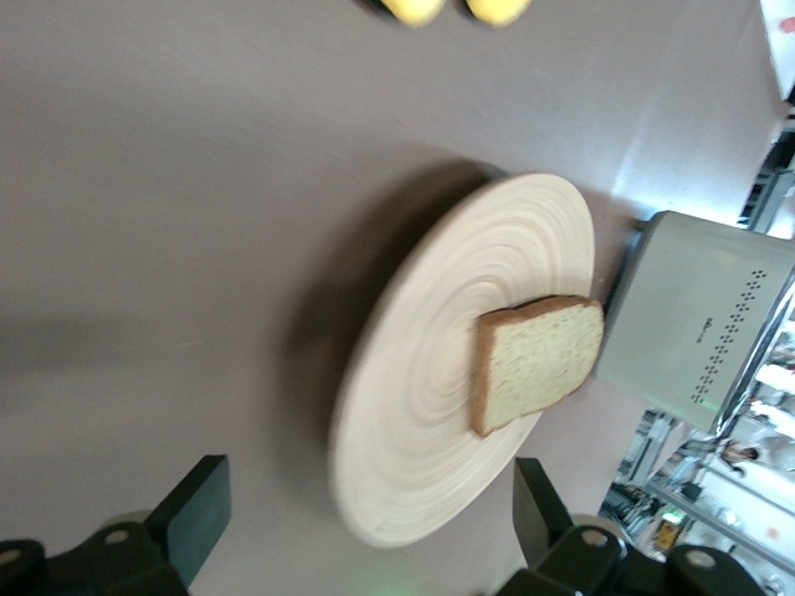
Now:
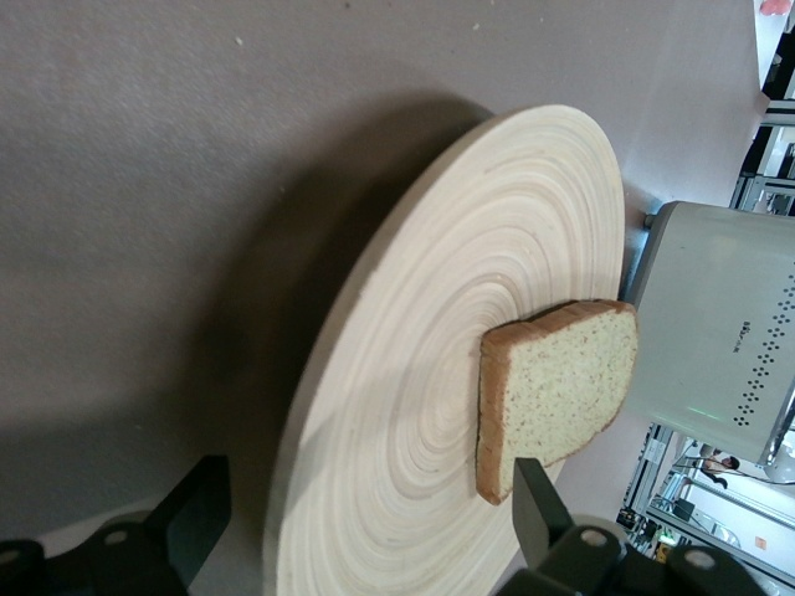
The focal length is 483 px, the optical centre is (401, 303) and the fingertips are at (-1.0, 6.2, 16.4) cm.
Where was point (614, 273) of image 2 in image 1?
[586, 276]
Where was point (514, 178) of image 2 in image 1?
[503, 216]
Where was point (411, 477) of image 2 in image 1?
[420, 411]
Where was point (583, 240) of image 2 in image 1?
[560, 252]
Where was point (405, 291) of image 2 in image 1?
[423, 291]
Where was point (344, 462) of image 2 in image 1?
[380, 392]
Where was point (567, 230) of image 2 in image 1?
[546, 245]
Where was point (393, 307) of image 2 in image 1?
[414, 301]
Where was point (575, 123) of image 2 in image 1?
[548, 181]
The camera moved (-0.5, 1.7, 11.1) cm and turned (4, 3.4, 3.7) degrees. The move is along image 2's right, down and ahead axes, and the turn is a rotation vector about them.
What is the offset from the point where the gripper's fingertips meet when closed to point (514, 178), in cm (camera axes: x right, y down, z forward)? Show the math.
Same point in image 1: (503, 216)
Lens distortion: small
Without the rotation = (503, 216) rotated by (-4, -3.4, -3.7) degrees = (468, 246)
Disparity in y = 246 − 178 = 68 px
Pixels from centre = 246 − 303 = -57 px
Depth = (focal length × move down − pixels from centre × move ahead) / disparity = (483 × 1.7 − (-57) × 11.1) / 68 = (821.1 − (-632.7)) / 68 = 1453.8 / 68 = 21.4 cm
Right of the camera = (x − centre x) × depth / focal length = (514 − 401) × 21.4 / 483 = 5.0 cm
Down from the camera = (y − centre y) × depth / focal length = (178 − 303) × 21.4 / 483 = -5.5 cm
From the fingertips = (right, down, depth) − fingertips = (5.0, -5.5, 21.4) − (-1.0, 6.2, 16.4) = (6.0, -11.7, 5.0) cm
Between the fingers? no
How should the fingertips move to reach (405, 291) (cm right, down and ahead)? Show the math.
Same point in image 1: (423, 291)
Lens distortion: small
Without the rotation = (423, 291) rotated by (-4, -3.4, -3.7) degrees = (395, 324)
Disparity in y = 324 − 291 = 33 px
Pixels from centre = 324 − 303 = 21 px
Depth = (focal length × move down − pixels from centre × move ahead) / disparity = (483 × 1.7 − 21 × 11.1) / 33 = (821.1 − 233.1) / 33 = 588 / 33 = 17.8 cm
Right of the camera = (x − centre x) × depth / focal length = (405 − 401) × 17.8 / 483 = 0.1 cm
Down from the camera = (y − centre y) × depth / focal length = (291 − 303) × 17.8 / 483 = -0.4 cm
From the fingertips = (right, down, depth) − fingertips = (0.1, -0.4, 17.8) − (-1.0, 6.2, 16.4) = (1.1, -6.6, 1.4) cm
Between the fingers? no
